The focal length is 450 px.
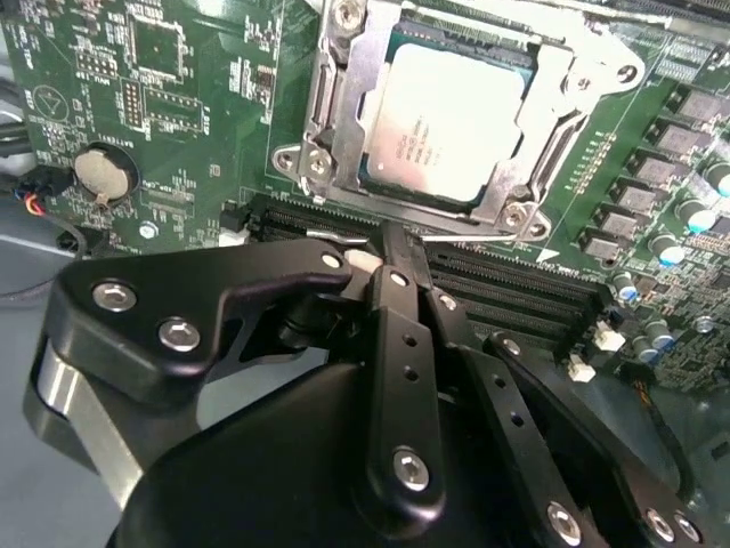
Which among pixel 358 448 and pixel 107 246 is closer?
pixel 358 448

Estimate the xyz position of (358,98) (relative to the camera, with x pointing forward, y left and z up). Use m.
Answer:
(0.137, 0.001, 0.053)

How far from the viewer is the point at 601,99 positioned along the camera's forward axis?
0.14 m

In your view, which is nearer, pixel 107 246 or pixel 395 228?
pixel 395 228

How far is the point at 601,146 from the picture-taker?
14.4 cm

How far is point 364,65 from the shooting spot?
13.1cm

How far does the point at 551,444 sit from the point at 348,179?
0.328ft

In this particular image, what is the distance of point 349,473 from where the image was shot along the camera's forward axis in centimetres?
6.6

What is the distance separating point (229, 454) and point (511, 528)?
0.140 ft

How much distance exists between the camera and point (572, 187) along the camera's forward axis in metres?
0.15

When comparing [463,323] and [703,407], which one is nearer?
[463,323]

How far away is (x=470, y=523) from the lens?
0.221 ft

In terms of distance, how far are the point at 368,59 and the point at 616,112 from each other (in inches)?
3.05

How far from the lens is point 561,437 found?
98 millimetres

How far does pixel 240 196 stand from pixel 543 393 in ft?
0.41

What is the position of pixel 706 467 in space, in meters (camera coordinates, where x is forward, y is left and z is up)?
(0.172, -0.132, -0.075)

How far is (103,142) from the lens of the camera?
6.47 inches

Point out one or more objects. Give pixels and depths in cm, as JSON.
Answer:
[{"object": "socket", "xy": [331, 137], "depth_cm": 14.9}, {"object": "cpu", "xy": [451, 115], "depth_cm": 13.6}, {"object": "motherboard", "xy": [172, 125], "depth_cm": 15.7}]
